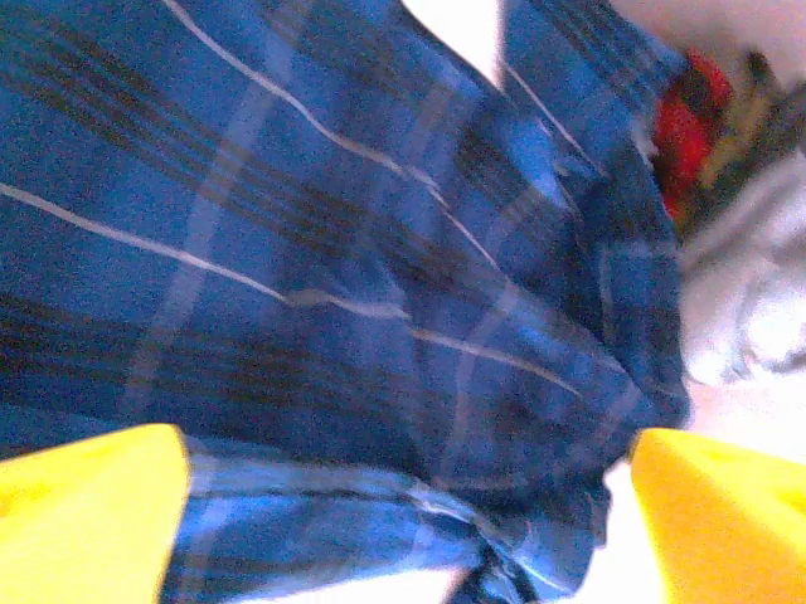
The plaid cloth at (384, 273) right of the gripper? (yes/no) no
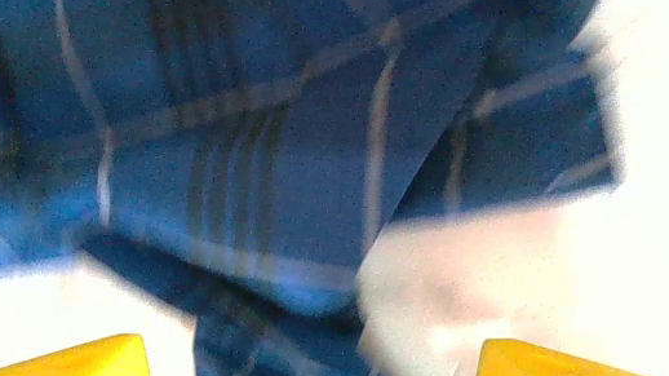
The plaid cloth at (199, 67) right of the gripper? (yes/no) no
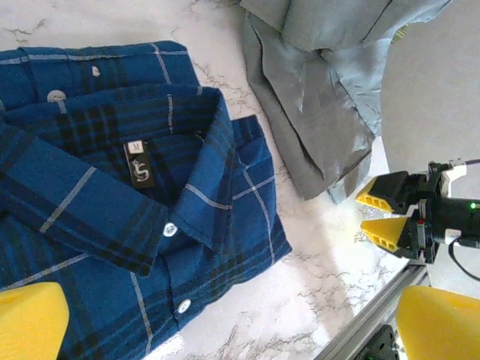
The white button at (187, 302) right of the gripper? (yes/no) no
